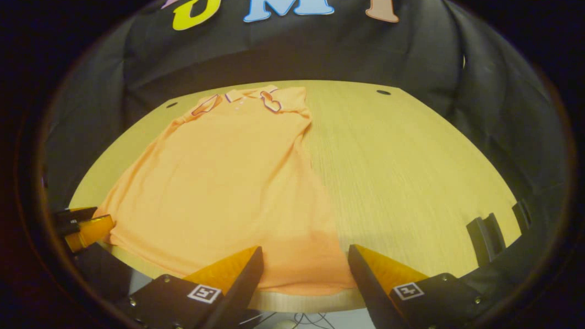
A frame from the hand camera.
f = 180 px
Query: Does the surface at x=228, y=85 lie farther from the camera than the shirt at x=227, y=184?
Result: Yep
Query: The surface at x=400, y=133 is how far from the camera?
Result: 31 centimetres
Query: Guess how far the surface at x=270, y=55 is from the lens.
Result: 57 centimetres
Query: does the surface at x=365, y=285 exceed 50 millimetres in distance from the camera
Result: Yep
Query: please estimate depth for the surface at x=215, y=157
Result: 27 centimetres
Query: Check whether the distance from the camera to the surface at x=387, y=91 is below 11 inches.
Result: Nope
